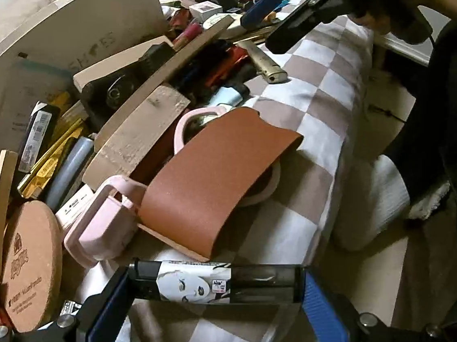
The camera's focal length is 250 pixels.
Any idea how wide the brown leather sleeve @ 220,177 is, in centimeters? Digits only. 4.6
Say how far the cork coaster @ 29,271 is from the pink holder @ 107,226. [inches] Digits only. 3.0
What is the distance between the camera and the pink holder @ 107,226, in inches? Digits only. 4.5
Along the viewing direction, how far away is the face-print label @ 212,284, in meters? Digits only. 0.105
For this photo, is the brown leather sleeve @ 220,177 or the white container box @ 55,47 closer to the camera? brown leather sleeve
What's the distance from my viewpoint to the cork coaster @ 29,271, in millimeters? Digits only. 124
